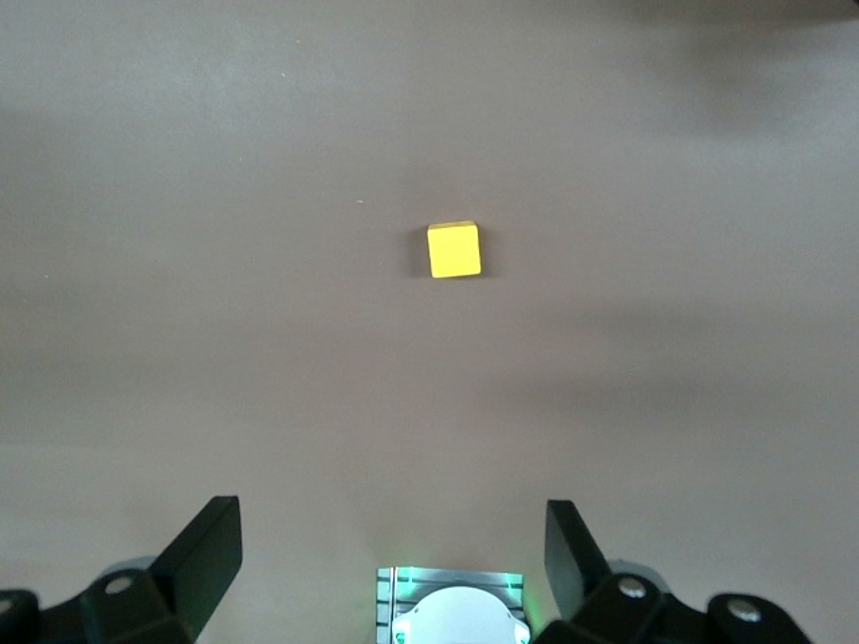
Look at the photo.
Query: Give your best guess for how wide the yellow block at (454, 247) is.
Result: 4.8 cm
